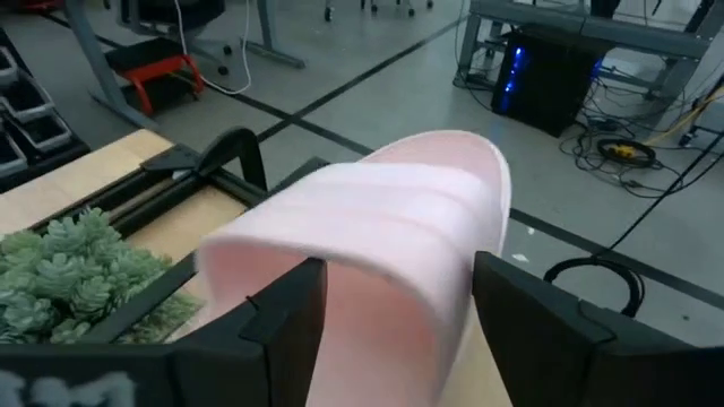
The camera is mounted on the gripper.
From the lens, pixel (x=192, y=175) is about 45 cm away.
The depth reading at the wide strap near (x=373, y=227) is 10 cm.
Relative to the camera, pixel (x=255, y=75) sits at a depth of 260 cm.
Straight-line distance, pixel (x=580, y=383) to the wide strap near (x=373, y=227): 6 cm.
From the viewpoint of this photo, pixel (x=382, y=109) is 231 cm away.
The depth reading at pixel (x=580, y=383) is 6 cm.
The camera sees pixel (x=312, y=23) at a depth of 341 cm.
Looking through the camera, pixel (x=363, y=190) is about 12 cm away.
